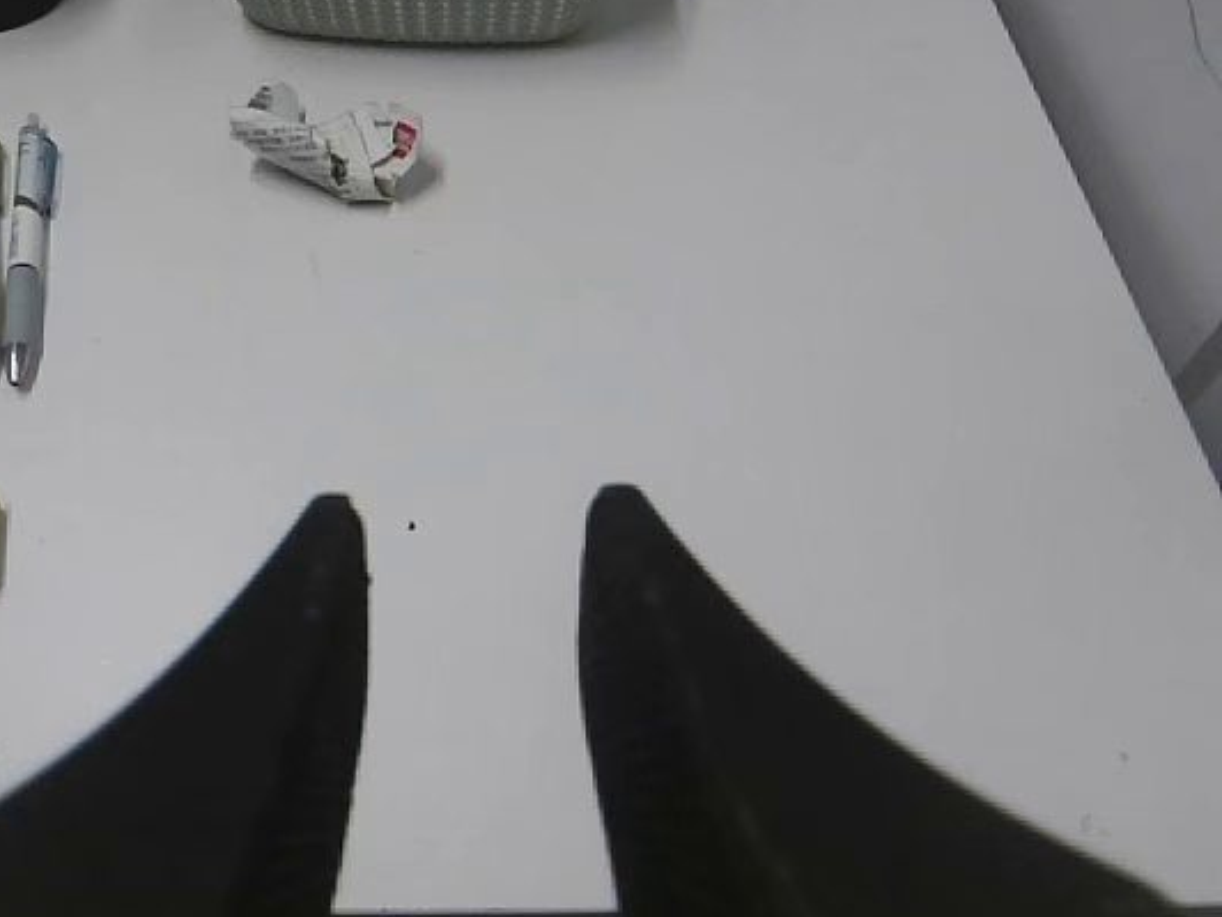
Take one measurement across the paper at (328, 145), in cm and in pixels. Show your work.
True size ≈ 7.4 cm
Endpoints: (230, 128), (417, 162)
Size in the image = √((417 − 230)² + (162 − 128)²) = 190 px
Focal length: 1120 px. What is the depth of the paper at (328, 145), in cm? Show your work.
Distance = focal length × true size / size in the image = 1120 × 7.4 / 190 = 43.6 cm
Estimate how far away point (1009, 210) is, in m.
0.453
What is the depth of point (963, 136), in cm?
47.9
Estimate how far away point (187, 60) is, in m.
0.503
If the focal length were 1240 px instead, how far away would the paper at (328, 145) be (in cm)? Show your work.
Distance = focal length × true size / size in the image = 1240 × 7.4 / 190 = 48.3 cm
